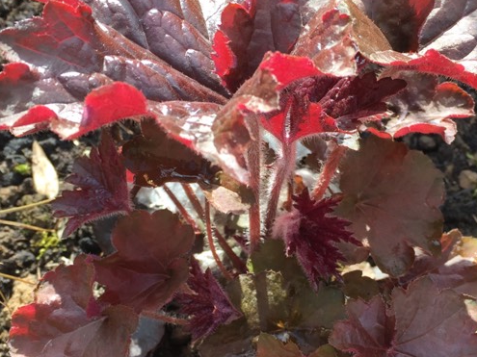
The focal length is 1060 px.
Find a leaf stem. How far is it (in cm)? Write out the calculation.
Location: (254, 188)
Edge pixels: (251, 252), (256, 119)
Span in the image = √((256 − 251)² + (252 − 119)²) = 133 px
True span ≈ 4.0 cm
Distance from the camera = focal length × true span / span in the image = 1060 × 4.0 / 133 = 31.9 cm
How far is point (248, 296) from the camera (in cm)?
34.3
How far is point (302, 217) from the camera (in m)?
0.336
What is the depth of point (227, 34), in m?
0.292
